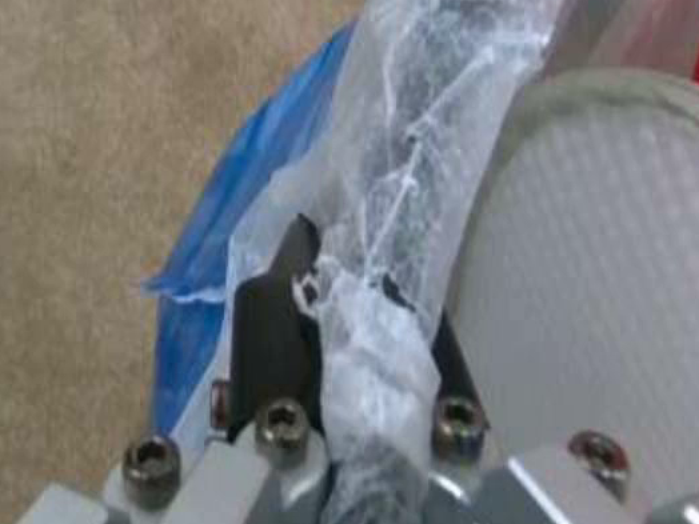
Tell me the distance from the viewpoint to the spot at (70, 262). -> 44.2 cm
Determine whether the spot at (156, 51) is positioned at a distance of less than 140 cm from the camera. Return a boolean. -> True
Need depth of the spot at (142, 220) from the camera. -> 48.1 cm
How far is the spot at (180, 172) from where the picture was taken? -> 51.4 cm
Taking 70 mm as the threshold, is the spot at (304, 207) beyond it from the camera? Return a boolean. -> True
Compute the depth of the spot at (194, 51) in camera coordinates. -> 57.9 cm
